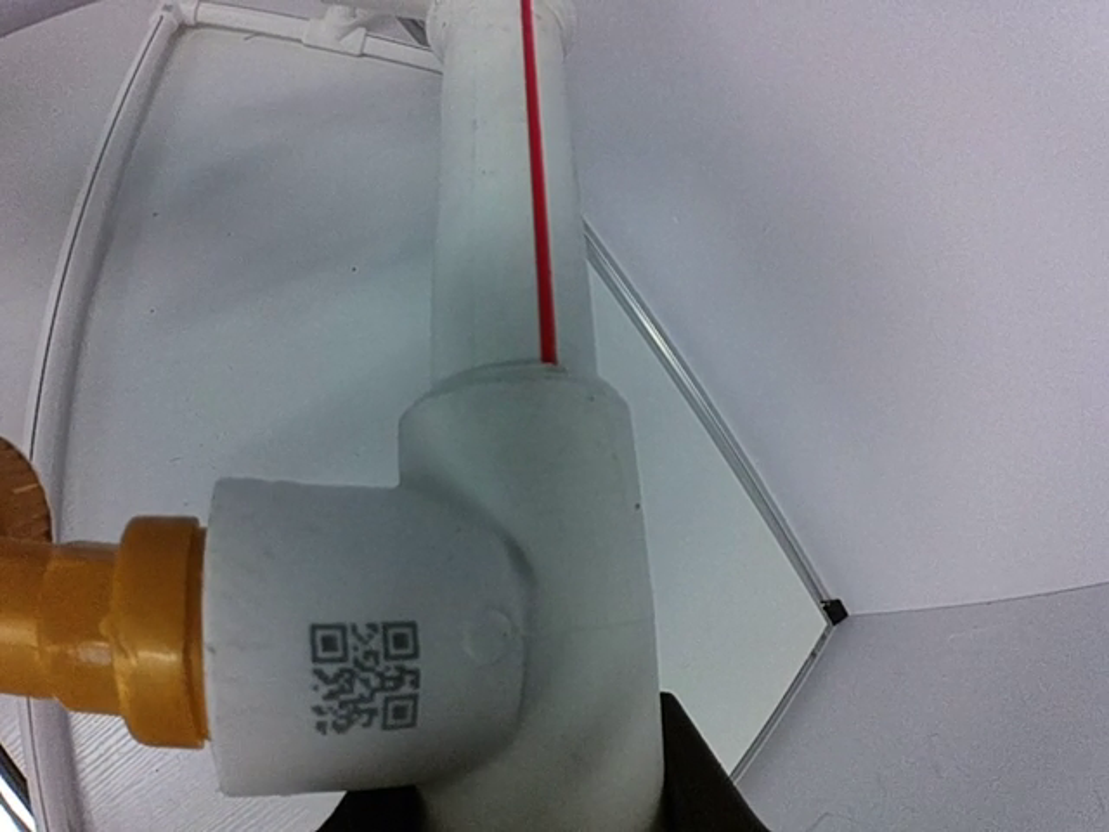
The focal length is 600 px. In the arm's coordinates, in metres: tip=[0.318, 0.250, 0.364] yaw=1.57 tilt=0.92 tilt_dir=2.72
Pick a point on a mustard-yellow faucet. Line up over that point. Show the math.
Mustard-yellow faucet: at (97, 642)
Going straight down, the gripper lands at: (309, 640)
Gap right in the image ≈ -0.067 m
Gap up in the image ≈ 0.010 m
Image right, in the arm's axes = (cos(yaw), sin(yaw)) = (cos(1.57), sin(1.57)) = (0.001, 1.000)
Image up, in the arm's axes = (-sin(yaw), cos(yaw)) = (-1.000, 0.001)
Move = gap right × image right + gap up × image up = -0.067 × (0.001, 1.000) + 0.010 × (-1.000, 0.001) = (-0.010, -0.067) m
Goal = tip + move = (0.318, 0.250) + (-0.010, -0.067) = (0.308, 0.183) m
Length of the move = √((-0.010)² + (-0.067)²) = 0.068 m
Already lined up (within 0.02 m)? 0.068 ≥ 0.02, so no
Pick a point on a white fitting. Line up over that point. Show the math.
White fitting: at (505, 590)
Going straight down, the gripper lands at: (309, 640)
Gap right in the image ≈ -0.025 m (measured parallel to the ground, though from here the point appears right of the landing spot)
Gap up in the image ≈ 0.019 m
Image right, in the arm's axes = (cos(yaw), sin(yaw)) = (cos(1.57), sin(1.57)) = (0.001, 1.000)
Image up, in the arm's axes = (-sin(yaw), cos(yaw)) = (-1.000, 0.001)
Move = gap right × image right + gap up × image up = -0.025 × (0.001, 1.000) + 0.019 × (-1.000, 0.001) = (-0.019, -0.025) m
Goal = tip + move = (0.318, 0.250) + (-0.019, -0.025) = (0.299, 0.225) m
Length of the move = √((-0.019)² + (-0.025)²) = 0.031 m
Already lined up (within 0.02 m)? 0.031 ≥ 0.02, so no
